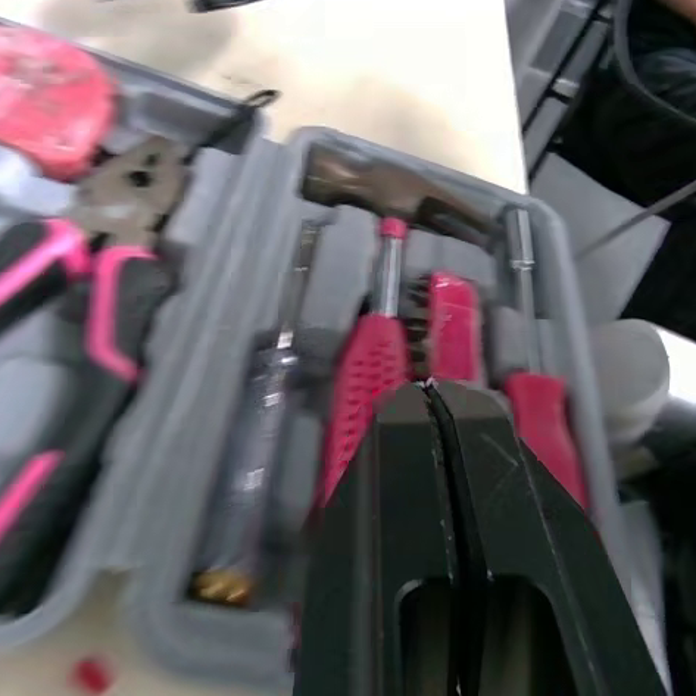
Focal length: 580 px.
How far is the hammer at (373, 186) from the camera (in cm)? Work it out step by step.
Physical span ≈ 7.4 cm
Opposite edges: (307, 168), (489, 218)
Span in the image = sqrt((489 - 307)^2 + (218 - 168)^2) = 189 px
Distance = focal length * physical span / span in the image = 580 * 7.4 / 189 = 22.7 cm
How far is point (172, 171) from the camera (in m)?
0.20
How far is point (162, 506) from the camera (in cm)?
13.7
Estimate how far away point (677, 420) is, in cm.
30.4
